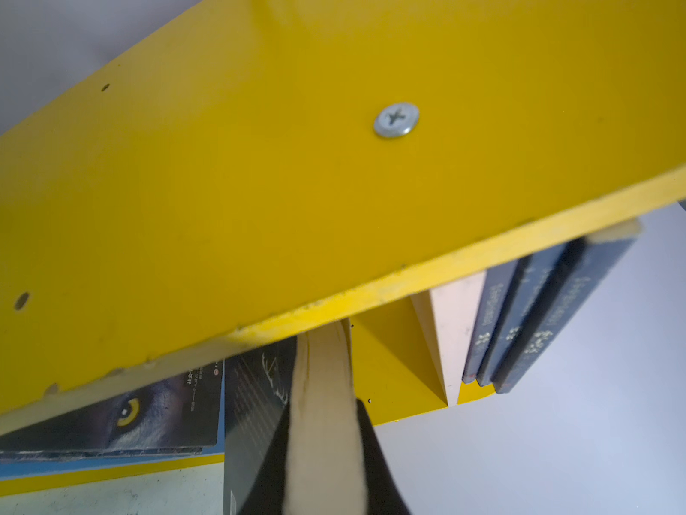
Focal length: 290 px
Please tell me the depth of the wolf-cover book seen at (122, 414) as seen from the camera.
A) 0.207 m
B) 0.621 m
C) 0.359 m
A) 0.207 m
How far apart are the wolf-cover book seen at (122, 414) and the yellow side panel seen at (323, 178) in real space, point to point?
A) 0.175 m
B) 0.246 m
B) 0.246 m
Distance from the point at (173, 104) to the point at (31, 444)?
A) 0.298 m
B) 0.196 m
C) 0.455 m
B) 0.196 m
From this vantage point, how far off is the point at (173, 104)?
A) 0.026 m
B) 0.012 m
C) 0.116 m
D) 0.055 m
C) 0.116 m
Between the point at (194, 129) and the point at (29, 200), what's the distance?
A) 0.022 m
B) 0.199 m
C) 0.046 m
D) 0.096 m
D) 0.096 m
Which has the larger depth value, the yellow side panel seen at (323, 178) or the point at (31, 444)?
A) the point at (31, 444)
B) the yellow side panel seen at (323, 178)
A) the point at (31, 444)
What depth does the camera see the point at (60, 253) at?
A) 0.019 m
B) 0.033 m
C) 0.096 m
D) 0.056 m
C) 0.096 m
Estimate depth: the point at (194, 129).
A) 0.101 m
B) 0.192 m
A) 0.101 m
